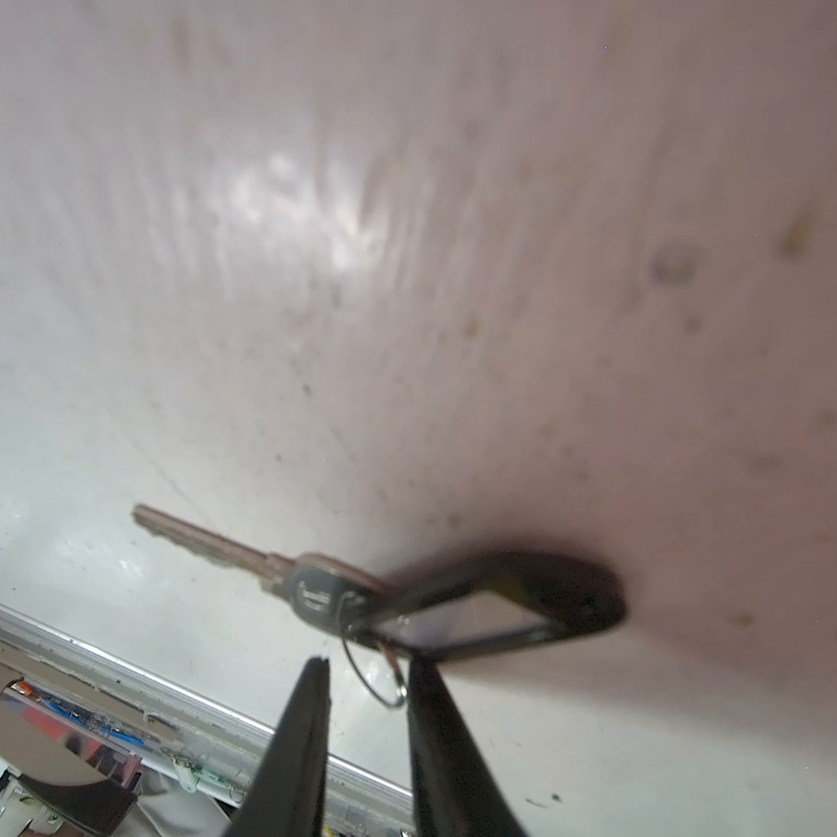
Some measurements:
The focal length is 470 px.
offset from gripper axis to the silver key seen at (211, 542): Left 0.030 meters, then up 0.028 meters
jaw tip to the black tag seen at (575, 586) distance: 0.054 meters
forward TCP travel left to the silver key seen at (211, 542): 0.008 meters
